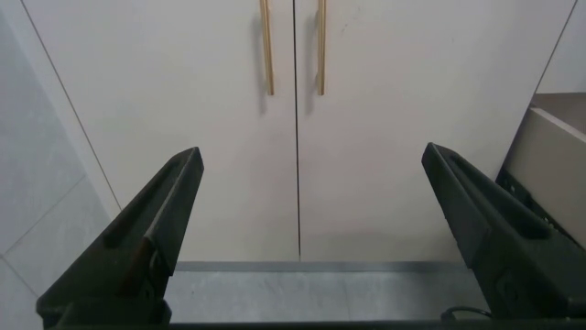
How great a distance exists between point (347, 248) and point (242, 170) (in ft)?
1.088

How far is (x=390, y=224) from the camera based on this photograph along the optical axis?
0.679 meters

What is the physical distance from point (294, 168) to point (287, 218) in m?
0.139

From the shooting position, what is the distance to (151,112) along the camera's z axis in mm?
528

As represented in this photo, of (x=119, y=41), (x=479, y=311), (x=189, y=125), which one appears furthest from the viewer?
(x=479, y=311)

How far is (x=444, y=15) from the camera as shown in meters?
0.434

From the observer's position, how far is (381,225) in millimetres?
683

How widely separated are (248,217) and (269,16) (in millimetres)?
414

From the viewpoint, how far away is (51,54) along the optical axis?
475mm

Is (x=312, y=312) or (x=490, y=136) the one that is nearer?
(x=490, y=136)

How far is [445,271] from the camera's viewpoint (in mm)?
820

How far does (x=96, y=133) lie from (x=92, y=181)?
124mm

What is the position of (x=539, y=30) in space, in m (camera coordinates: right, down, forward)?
(0.370, -0.207, 0.446)

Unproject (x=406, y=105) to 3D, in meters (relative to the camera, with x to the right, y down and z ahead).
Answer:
(0.196, -0.108, 0.516)

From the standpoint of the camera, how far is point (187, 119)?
53.5 centimetres

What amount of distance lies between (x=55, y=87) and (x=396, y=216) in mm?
705

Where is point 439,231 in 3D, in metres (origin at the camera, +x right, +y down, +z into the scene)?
(0.339, 0.146, 0.690)

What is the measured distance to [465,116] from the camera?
0.526m

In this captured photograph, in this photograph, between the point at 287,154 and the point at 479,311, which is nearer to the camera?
the point at 287,154

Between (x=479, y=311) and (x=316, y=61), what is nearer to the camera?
(x=316, y=61)

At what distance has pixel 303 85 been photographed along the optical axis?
49.8cm

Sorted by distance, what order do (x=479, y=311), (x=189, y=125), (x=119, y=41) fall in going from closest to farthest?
(x=119, y=41)
(x=189, y=125)
(x=479, y=311)

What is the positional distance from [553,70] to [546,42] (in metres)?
0.054
